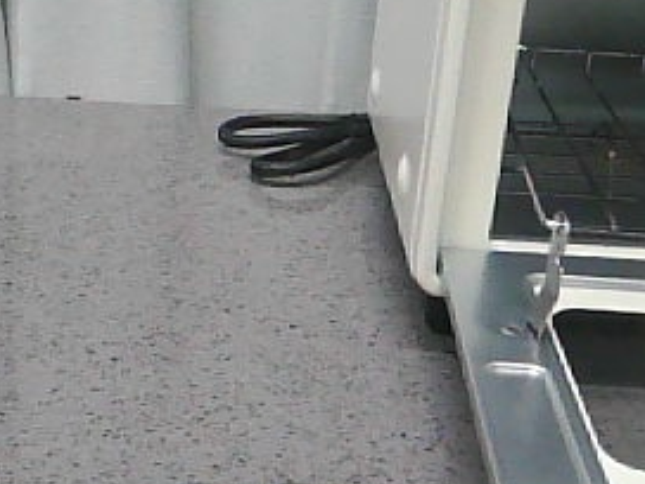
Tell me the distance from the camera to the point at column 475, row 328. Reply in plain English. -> Measured from the camera, the point at column 475, row 328 is 37.9 cm away.
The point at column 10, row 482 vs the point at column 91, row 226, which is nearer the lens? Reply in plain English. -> When the point at column 10, row 482 and the point at column 91, row 226 are compared by distance to the camera, the closer is the point at column 10, row 482.
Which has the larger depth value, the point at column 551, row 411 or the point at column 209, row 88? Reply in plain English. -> Ranking the point at column 551, row 411 and the point at column 209, row 88 by depth, the farther comes out as the point at column 209, row 88.
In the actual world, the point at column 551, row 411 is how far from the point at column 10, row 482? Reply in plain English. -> The distance of the point at column 551, row 411 from the point at column 10, row 482 is about 16.2 cm.
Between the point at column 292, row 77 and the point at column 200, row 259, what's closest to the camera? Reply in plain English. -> Comparing how far the point at column 292, row 77 and the point at column 200, row 259 are from the camera, the nearer is the point at column 200, row 259.
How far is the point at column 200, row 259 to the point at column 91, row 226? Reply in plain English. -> The straight-line distance between the point at column 200, row 259 and the point at column 91, row 226 is 5.9 cm.
